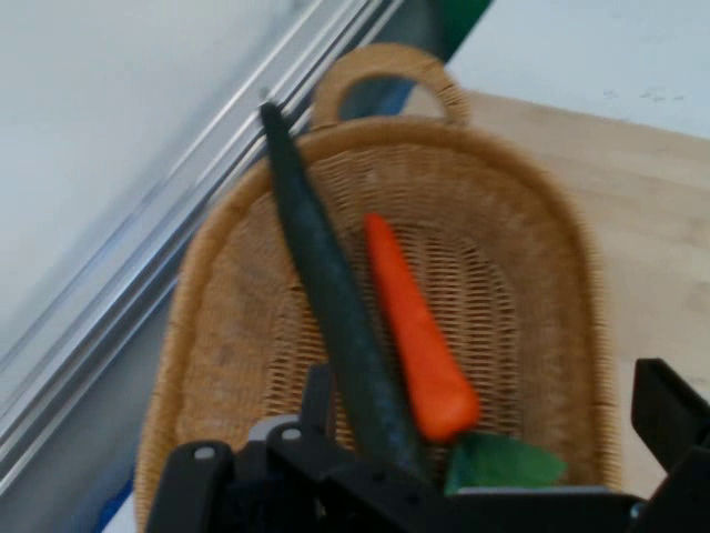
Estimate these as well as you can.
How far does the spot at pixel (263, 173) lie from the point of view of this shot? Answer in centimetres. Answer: 47.1 centimetres
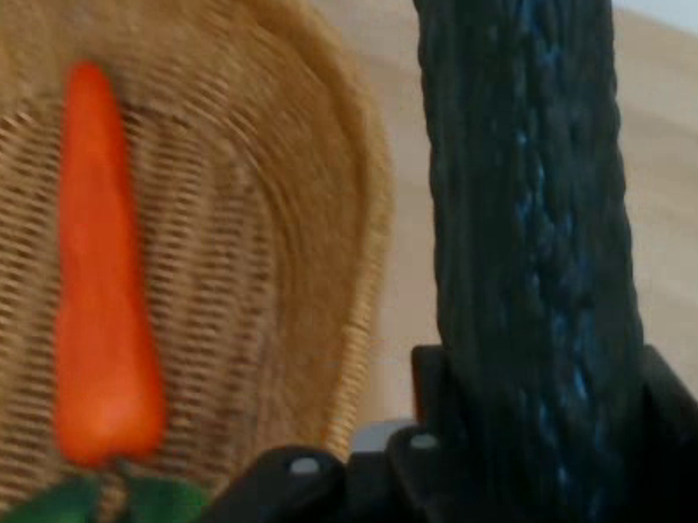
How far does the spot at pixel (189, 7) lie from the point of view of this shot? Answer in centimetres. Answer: 42.5 centimetres
